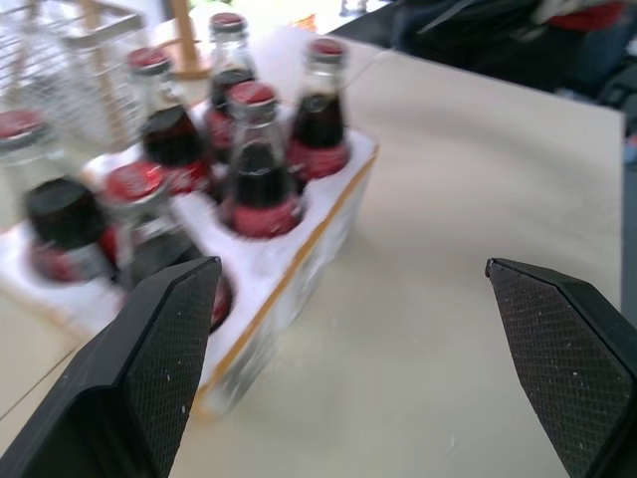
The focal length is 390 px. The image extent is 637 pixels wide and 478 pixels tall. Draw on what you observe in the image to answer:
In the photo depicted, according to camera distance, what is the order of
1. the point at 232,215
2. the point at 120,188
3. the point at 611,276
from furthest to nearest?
the point at 611,276 > the point at 232,215 > the point at 120,188

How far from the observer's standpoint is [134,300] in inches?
2.87

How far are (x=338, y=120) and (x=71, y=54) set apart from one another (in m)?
0.27

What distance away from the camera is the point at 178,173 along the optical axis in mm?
284

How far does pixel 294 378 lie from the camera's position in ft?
0.97

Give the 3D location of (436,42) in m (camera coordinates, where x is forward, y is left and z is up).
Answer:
(0.867, -0.266, 0.440)

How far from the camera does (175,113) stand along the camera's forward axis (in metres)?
0.27

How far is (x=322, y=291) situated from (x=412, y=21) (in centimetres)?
76.4

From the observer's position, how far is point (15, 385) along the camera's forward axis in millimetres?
287

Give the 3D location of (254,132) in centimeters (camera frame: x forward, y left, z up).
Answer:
(23.0, 3.6, 6.3)

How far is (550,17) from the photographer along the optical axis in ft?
2.61

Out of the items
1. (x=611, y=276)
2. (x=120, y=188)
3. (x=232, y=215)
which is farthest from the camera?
(x=611, y=276)

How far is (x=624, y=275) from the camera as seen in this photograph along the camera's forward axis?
384 millimetres

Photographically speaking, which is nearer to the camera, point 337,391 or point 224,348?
point 224,348

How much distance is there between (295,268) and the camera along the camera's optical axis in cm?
25.7

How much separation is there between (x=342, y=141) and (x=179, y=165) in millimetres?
123

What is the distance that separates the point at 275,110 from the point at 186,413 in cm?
18.5

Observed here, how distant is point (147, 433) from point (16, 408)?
29.6cm

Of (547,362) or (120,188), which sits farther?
(120,188)

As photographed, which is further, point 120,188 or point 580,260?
point 580,260

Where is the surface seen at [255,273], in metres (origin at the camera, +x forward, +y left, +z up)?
(0.243, 0.037, -0.020)

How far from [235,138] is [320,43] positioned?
0.349 ft

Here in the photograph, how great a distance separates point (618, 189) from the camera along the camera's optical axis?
47.5 centimetres
